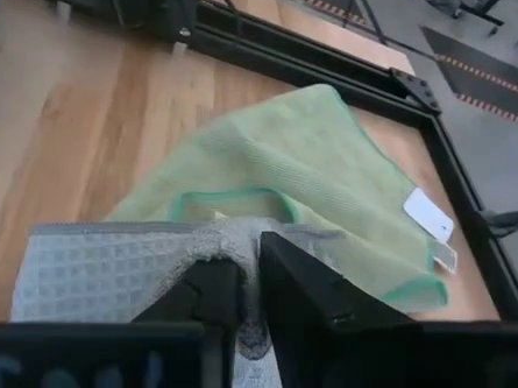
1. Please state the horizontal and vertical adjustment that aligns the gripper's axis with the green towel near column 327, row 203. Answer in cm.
right 7.8 cm; down 6.2 cm
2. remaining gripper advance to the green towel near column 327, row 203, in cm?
about 17.0 cm
